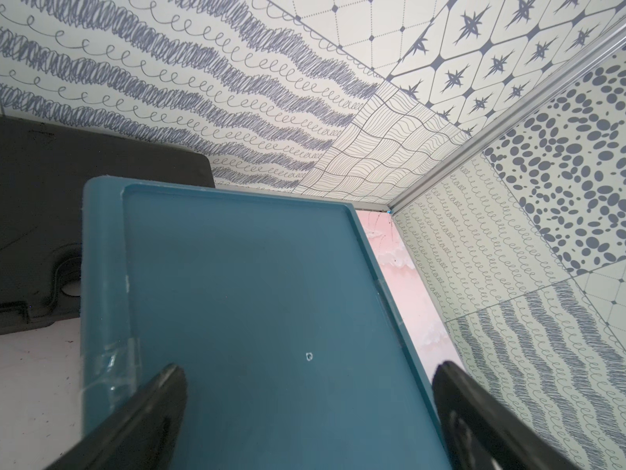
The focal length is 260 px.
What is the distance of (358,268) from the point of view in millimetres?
203

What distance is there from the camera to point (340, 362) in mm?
152

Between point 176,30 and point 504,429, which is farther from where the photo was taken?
point 176,30

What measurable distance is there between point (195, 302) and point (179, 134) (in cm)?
31.4

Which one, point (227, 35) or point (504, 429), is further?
point (227, 35)

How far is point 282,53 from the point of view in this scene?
1.031ft

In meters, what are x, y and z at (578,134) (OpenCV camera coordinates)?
(0.540, -0.192, 0.535)

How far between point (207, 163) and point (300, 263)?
0.909 feet

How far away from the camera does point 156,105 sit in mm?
315

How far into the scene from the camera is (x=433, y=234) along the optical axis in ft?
2.491

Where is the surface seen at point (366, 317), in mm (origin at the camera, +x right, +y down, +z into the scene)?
(37, 52, 182)

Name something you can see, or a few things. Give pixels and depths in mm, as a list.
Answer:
- flat black case [42,203]: 238 mm

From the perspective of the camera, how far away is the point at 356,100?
1.363ft

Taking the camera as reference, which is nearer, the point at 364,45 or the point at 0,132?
the point at 0,132

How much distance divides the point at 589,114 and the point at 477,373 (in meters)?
0.588

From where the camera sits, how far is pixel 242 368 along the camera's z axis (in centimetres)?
12.1

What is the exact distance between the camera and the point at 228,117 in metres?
0.363

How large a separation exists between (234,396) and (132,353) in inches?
1.70
